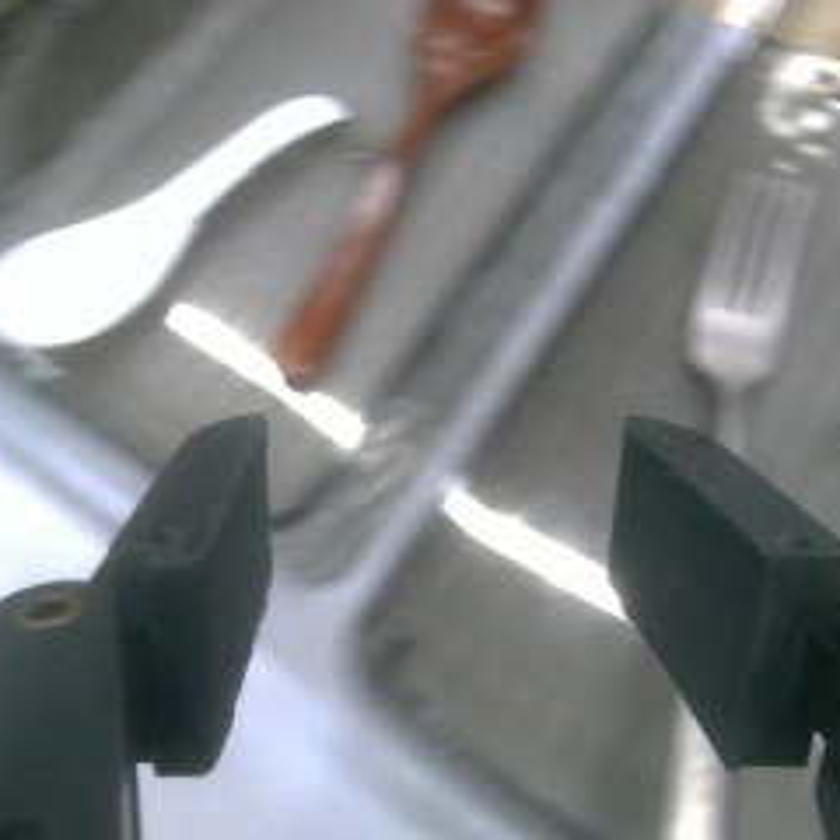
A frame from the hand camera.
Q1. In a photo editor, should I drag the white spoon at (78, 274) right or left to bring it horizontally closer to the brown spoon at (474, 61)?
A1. Right.

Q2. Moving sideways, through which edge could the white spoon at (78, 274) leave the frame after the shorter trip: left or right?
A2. Left.

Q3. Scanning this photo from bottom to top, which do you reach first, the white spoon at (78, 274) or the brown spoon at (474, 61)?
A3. The white spoon.

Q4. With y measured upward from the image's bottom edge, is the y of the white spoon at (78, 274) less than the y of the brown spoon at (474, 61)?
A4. Yes.

